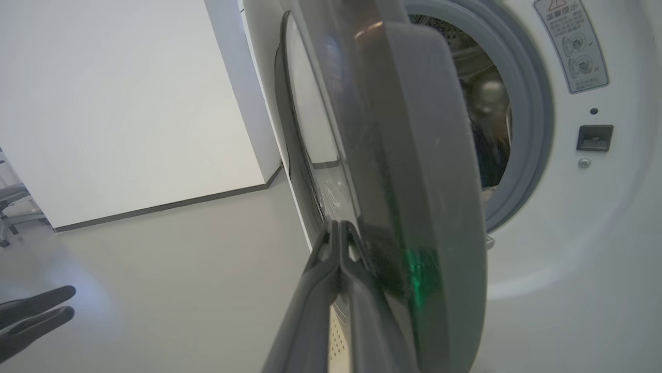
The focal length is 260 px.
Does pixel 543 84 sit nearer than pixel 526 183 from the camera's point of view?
Yes

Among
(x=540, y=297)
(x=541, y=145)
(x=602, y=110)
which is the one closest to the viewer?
(x=602, y=110)

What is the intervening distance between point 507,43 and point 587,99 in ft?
0.241

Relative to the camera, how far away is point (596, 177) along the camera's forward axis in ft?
0.640

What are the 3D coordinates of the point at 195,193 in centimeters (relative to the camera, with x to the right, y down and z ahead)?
(-78.5, 5.4, 147.9)

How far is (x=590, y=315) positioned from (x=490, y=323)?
112 mm

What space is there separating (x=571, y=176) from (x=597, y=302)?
117 millimetres

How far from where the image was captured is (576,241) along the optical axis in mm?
221

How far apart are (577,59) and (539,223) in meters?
0.147

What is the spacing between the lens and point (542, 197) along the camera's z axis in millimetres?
232

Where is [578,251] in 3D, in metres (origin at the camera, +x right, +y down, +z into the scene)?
(0.225, 0.061, 0.219)

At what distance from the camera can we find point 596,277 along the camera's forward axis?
0.208m

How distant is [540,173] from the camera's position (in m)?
0.225

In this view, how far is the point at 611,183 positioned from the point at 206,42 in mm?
1434

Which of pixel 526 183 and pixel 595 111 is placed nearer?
pixel 595 111

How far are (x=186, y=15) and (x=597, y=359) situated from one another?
62.94 inches

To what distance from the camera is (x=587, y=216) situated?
20.9 cm

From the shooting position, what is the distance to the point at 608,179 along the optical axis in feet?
0.620

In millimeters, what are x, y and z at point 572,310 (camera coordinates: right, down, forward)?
(234, 121, 231)

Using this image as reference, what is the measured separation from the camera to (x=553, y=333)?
9.97 inches

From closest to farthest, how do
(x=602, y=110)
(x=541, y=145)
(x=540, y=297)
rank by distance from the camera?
(x=602, y=110)
(x=541, y=145)
(x=540, y=297)

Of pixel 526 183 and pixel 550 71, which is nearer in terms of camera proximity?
pixel 550 71

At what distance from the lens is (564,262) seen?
23.1cm
